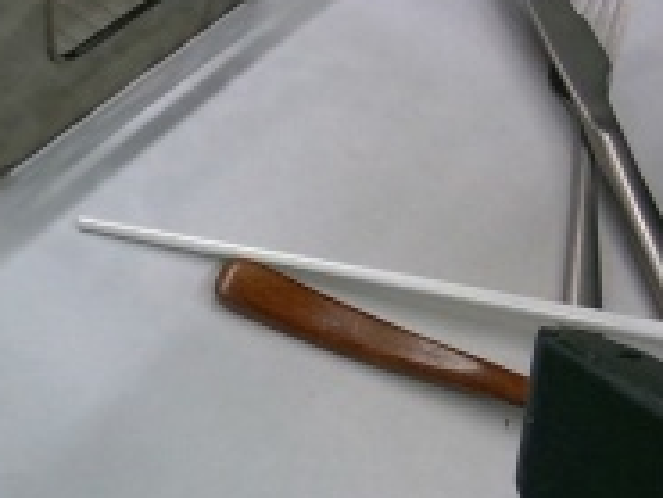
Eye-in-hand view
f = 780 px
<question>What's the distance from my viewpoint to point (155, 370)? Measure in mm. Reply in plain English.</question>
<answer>The distance between the lens and point (155, 370) is 210 millimetres.</answer>
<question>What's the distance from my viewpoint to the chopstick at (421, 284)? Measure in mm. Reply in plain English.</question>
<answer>The distance between the lens and the chopstick at (421, 284) is 247 millimetres.</answer>
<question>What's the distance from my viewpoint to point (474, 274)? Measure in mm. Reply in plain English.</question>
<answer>The distance between the lens and point (474, 274) is 259 millimetres.</answer>
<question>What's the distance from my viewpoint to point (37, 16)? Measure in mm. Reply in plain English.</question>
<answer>The distance between the lens and point (37, 16) is 203 millimetres.</answer>
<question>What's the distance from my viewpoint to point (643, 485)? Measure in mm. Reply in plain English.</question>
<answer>The distance between the lens and point (643, 485) is 85 millimetres.</answer>
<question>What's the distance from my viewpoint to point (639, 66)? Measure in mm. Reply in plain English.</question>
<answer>The distance between the lens and point (639, 66) is 339 millimetres.</answer>
